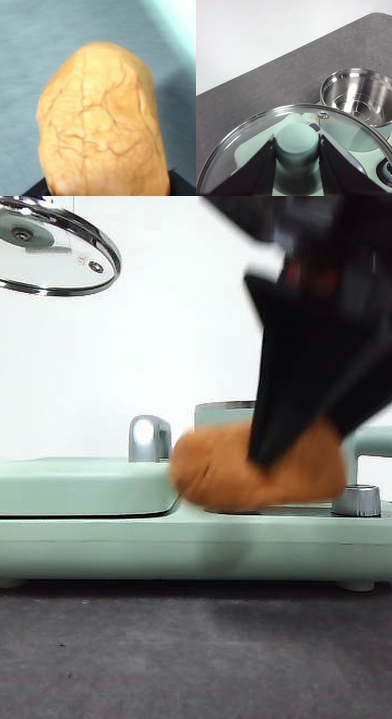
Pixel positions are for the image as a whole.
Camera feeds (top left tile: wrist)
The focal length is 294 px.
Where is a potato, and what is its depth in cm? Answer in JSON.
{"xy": [102, 188], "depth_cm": 9.6}
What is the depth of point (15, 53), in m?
0.233
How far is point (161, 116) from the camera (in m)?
0.220
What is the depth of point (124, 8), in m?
0.231
